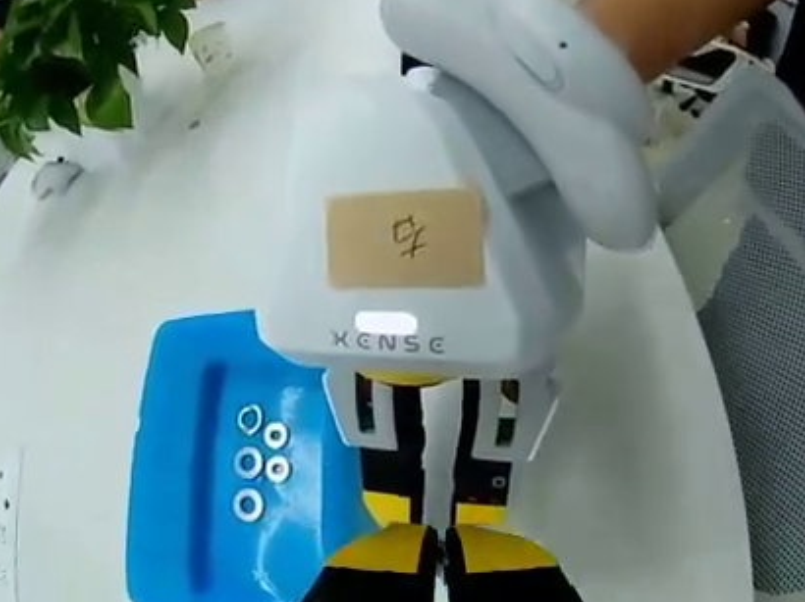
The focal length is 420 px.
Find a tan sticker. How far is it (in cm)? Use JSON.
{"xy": [415, 238], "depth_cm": 6.3}
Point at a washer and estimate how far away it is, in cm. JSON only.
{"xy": [248, 502], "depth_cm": 20.9}
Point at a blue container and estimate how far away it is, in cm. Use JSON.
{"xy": [214, 571], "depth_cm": 18.8}
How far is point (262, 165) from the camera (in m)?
0.353
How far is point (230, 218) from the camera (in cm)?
32.0
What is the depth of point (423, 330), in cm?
6.5
